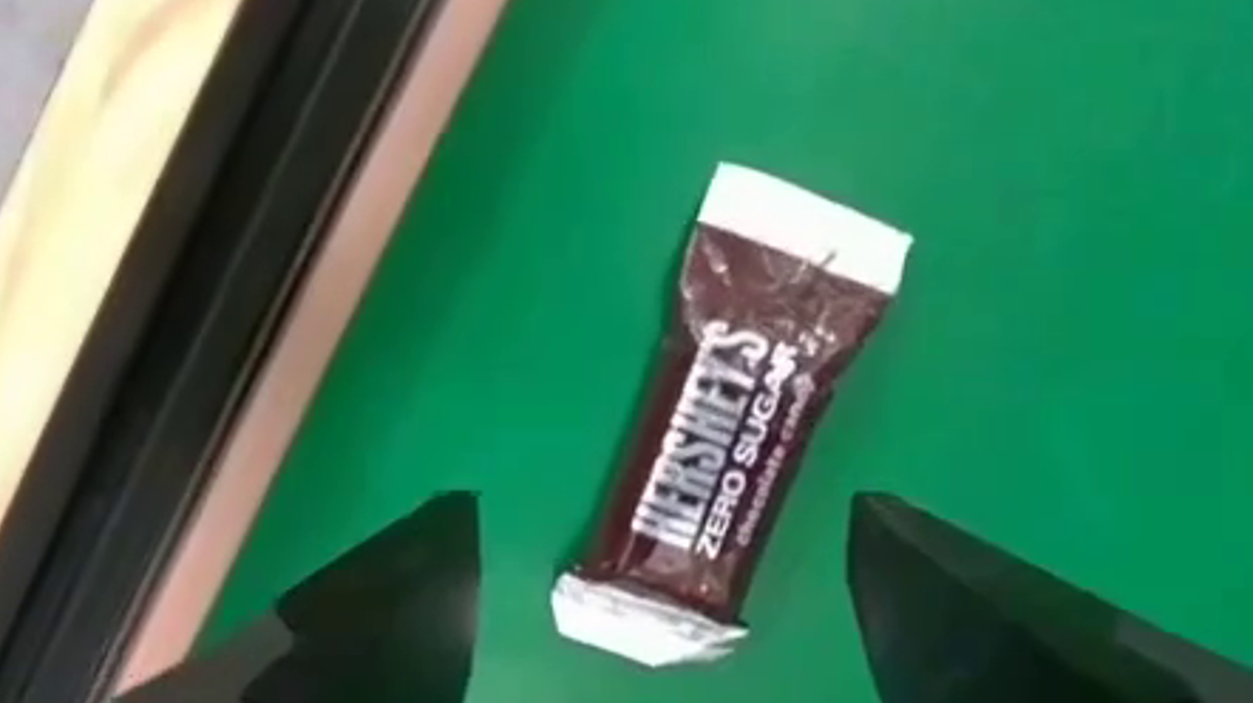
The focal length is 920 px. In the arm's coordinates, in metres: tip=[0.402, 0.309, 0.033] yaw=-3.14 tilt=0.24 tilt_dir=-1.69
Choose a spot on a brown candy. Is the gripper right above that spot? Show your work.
Brown candy: at (727, 415)
Spot straight below the gripper: (655, 485)
Error right in the picture ≈ 0.011 m
Error up in the picture ≈ 0.010 m
Picture right, in the arm's axes = (cos(yaw), sin(yaw)) = (cos(-3.14), sin(-3.14)) = (-1.000, -0.002)
Picture up, in the arm's axes = (-sin(yaw), cos(yaw)) = (0.002, -1.000)
Move = error right × picture right + error up × picture up = 0.011 × (-1.000, -0.002) + 0.010 × (0.002, -1.000) = (-0.011, -0.010) m
Target = tip + move = (0.402, 0.309) + (-0.011, -0.010) = (0.391, 0.299) m
Distance to move = √((-0.011)² + (-0.010)²) = 0.015 m
Lined up (within 0.02 m)? 0.015 < 0.02, so yes
